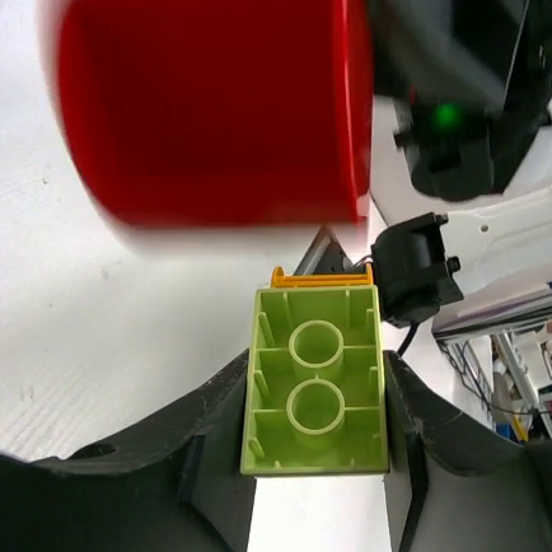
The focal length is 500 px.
(1) From this photo, how wide is the lime brick?
Solution: 33 mm
(2) From the camera, how far is the lime brick?
Solution: 120 mm
